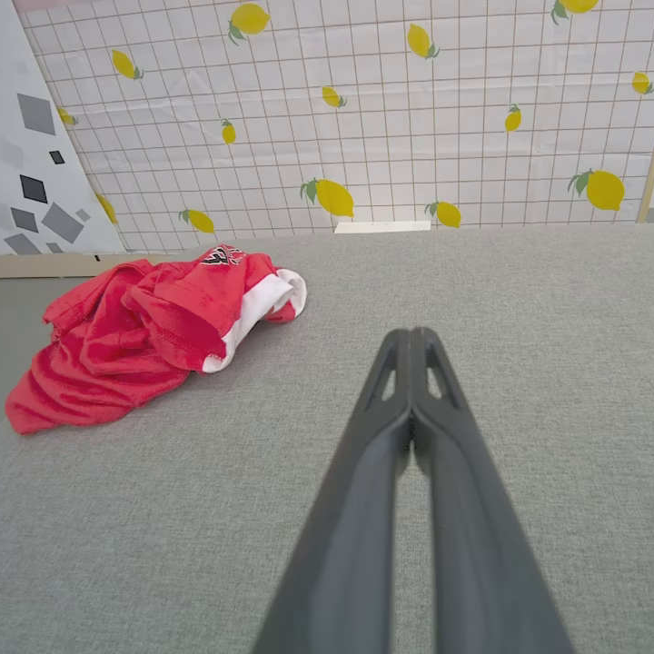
How long is the garment at pixel (154, 321)? Use inches.
Answer:
8.4 in.
What distance separates the garment at pixel (154, 321) from the camera? Use inches.
Answer:
11.5 in.
